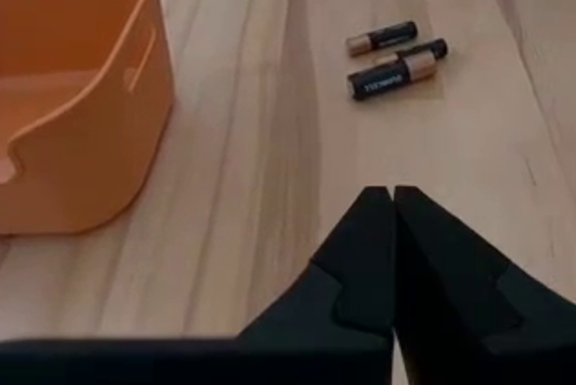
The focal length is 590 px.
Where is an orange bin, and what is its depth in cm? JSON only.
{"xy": [6, 48], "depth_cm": 36.0}
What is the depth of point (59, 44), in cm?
35.7
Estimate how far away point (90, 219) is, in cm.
26.7
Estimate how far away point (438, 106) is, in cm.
31.0
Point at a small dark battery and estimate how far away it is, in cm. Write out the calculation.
Pixel: (383, 79)
Edge pixels: (351, 89), (434, 61)
Size in pixels = sqrt((434 - 351)**2 + (89 - 61)**2) = 88 px
True size ~ 4.8 cm
Distance = focal length * true size / size in pixels = 590 * 4.8 / 88 = 32.2 cm
